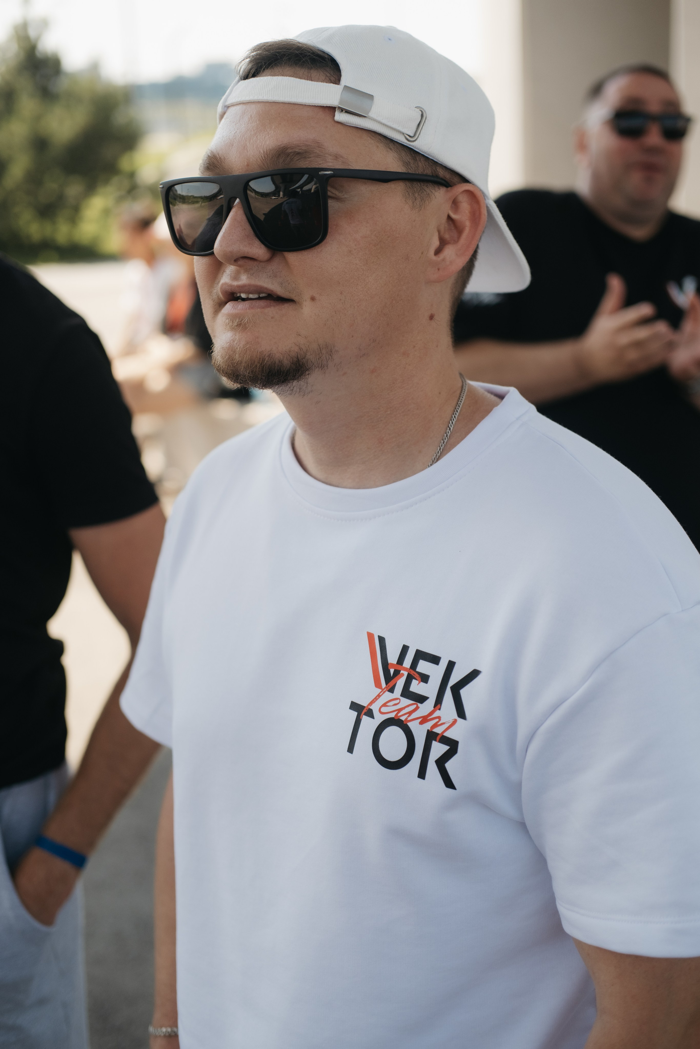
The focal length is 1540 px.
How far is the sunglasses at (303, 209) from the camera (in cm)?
99.7
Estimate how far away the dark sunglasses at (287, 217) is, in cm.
99.7
